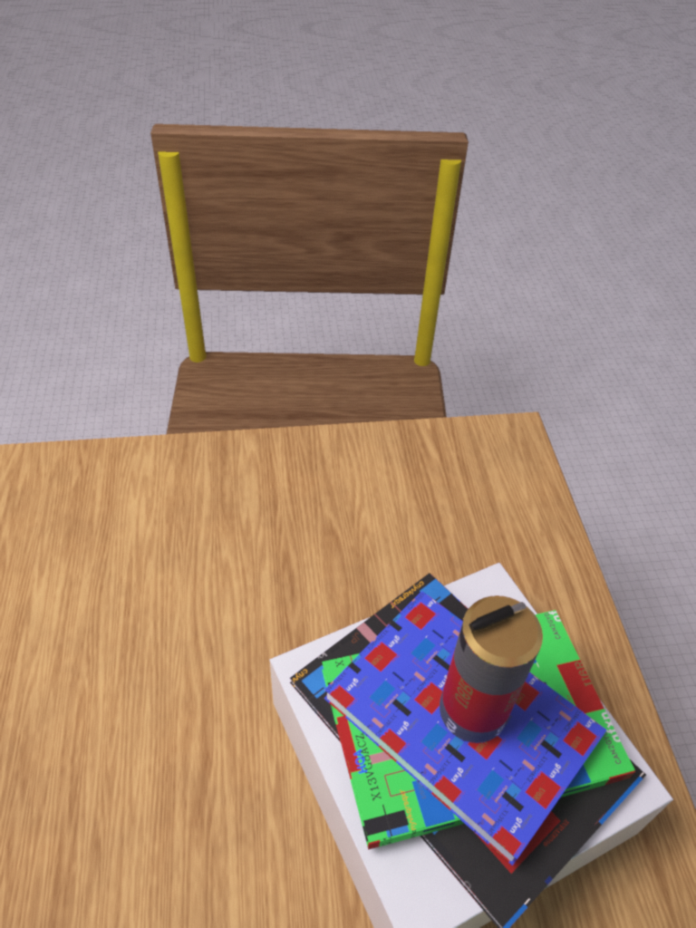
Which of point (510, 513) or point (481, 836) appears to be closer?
point (481, 836)

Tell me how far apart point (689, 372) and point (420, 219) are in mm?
1207

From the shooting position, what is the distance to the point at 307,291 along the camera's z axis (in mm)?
1211

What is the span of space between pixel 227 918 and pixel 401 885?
0.531 ft

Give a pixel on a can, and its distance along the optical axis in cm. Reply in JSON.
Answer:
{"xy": [488, 671], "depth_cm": 50.7}

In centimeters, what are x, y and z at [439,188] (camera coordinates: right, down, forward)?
(12.6, -38.3, 107.7)

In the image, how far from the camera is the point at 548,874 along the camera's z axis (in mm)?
568

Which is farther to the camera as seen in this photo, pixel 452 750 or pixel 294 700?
pixel 294 700

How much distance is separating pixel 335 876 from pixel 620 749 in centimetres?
25.9

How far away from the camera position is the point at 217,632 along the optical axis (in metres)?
0.80

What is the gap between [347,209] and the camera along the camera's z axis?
1.11 meters

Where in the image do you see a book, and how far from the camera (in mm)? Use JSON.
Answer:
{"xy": [448, 765], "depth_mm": 585}

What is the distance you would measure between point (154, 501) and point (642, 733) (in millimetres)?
576

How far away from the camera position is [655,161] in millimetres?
2776

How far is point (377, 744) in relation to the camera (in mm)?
610

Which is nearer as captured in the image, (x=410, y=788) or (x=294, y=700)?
(x=410, y=788)

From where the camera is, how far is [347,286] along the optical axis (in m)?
1.21

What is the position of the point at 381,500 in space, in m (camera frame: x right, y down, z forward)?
(0.040, 0.044, 0.923)

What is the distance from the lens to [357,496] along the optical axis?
926mm
